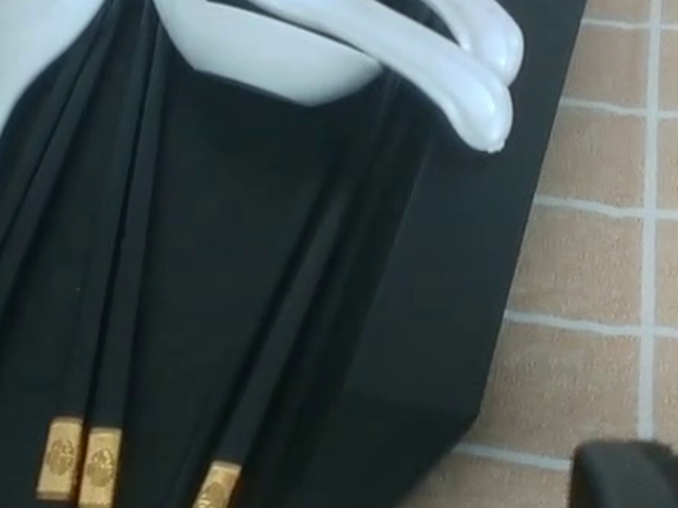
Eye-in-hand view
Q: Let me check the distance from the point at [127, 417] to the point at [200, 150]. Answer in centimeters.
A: 9.2cm
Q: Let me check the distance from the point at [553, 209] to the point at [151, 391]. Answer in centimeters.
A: 12.4cm
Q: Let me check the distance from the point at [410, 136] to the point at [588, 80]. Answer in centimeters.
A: 8.4cm
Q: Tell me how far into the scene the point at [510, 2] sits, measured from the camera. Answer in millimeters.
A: 380mm
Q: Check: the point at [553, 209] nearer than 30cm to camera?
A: no
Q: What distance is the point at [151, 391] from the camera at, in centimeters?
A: 32.0cm
